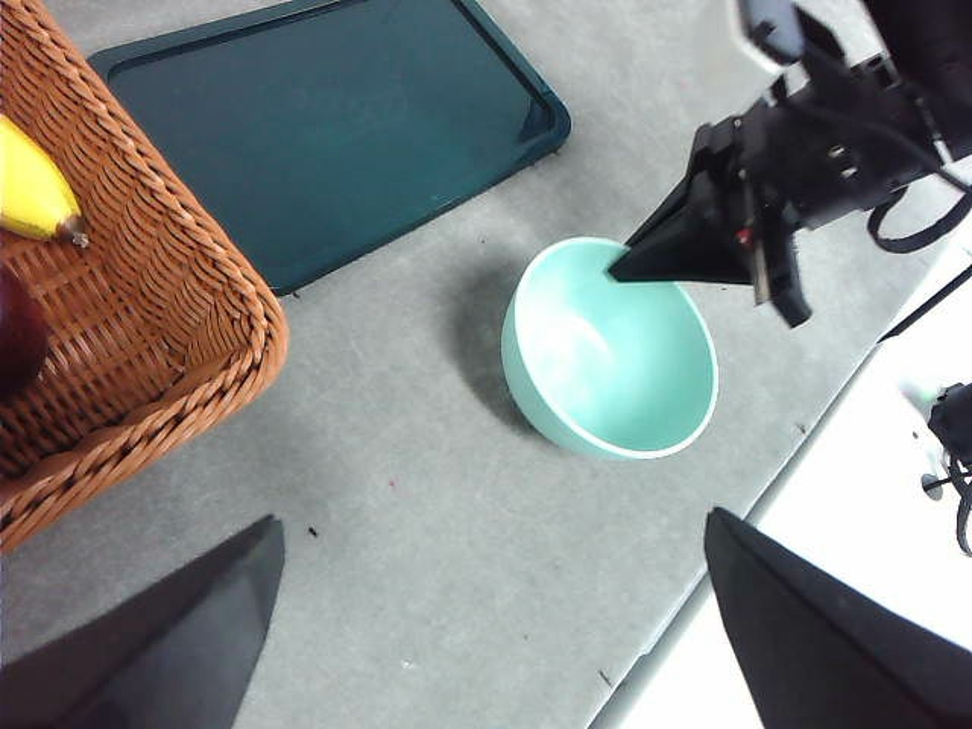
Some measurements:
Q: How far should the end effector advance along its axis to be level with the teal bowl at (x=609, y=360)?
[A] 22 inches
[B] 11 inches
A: [B] 11 inches
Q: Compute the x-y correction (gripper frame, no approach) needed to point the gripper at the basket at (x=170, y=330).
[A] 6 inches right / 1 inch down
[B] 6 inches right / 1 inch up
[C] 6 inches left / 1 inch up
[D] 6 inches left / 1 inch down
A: [D] 6 inches left / 1 inch down
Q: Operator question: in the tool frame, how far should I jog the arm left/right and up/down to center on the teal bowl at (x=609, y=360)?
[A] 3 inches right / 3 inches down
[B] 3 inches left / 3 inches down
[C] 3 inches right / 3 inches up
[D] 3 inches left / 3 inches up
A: [A] 3 inches right / 3 inches down
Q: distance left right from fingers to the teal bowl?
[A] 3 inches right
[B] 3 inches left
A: [A] 3 inches right
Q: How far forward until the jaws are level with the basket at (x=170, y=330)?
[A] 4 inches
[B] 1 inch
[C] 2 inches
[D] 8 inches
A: [D] 8 inches
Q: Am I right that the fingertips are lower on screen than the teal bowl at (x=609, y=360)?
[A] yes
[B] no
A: [A] yes
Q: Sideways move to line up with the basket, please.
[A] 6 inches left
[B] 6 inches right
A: [A] 6 inches left
